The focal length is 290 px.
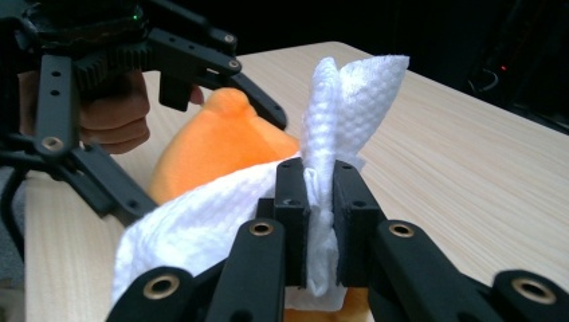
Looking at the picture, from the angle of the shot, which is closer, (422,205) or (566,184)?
(422,205)

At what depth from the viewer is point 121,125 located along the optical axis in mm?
177

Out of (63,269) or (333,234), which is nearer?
(333,234)

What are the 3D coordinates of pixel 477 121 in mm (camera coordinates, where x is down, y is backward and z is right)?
(-57, -420, 279)

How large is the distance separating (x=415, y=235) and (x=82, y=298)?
0.22 m

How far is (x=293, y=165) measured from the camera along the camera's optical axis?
96mm

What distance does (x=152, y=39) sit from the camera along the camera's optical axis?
147 millimetres

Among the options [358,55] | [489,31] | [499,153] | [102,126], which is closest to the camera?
[102,126]

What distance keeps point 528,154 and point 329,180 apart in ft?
1.28

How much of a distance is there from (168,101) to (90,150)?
8.4 centimetres

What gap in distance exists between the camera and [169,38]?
0.15 m

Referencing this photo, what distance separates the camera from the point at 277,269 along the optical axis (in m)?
0.05

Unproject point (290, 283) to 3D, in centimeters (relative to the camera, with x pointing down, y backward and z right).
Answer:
(3.1, -7.4, 0.2)

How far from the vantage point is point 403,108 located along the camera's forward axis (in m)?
0.44

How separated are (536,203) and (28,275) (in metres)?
0.44

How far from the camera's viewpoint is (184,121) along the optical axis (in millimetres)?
372

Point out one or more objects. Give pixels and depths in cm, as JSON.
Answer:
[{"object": "wipe", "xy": [349, 101], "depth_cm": 10.4}, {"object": "toy", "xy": [215, 145], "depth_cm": 13.2}]

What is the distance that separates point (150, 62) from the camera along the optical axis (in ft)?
0.51
